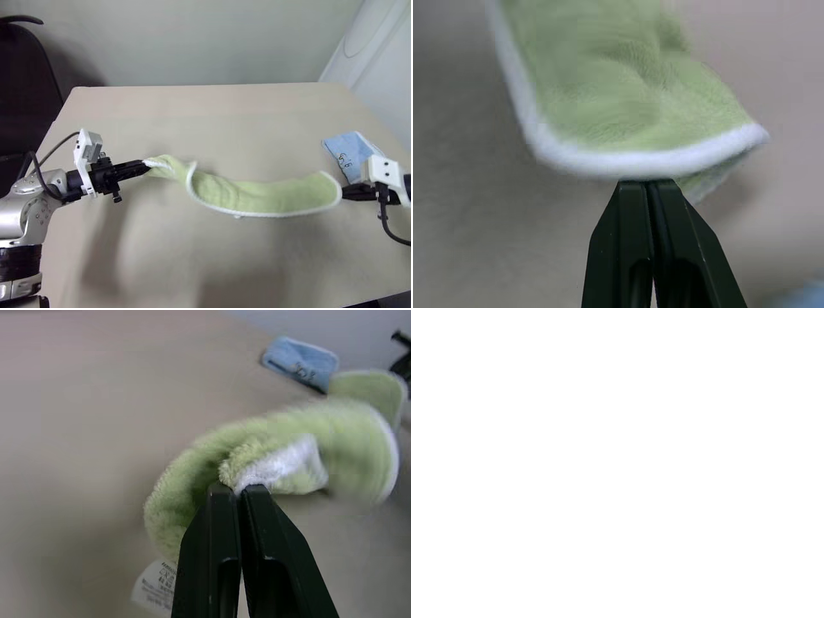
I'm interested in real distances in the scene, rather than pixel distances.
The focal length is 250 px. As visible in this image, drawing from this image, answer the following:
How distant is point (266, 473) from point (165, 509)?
4.3cm

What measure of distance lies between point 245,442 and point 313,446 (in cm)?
3.2

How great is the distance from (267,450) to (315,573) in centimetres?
4.7

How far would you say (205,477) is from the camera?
0.105 metres

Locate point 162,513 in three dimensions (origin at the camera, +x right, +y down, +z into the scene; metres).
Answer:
(-0.018, 0.020, 0.103)

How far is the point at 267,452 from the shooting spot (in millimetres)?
94

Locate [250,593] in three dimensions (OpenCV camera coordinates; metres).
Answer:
(0.012, 0.036, 0.070)

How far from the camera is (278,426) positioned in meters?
0.105

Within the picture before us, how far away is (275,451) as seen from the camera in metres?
0.094

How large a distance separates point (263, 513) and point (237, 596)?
23 millimetres

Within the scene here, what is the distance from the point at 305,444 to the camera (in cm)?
10.3

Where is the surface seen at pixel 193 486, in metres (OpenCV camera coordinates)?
(-0.005, 0.009, 0.105)

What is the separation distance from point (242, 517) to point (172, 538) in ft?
0.122

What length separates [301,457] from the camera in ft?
0.334

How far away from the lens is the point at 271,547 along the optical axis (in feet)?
0.203

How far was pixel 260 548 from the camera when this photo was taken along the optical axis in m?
0.062

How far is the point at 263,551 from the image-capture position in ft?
0.199

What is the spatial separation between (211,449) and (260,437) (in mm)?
20
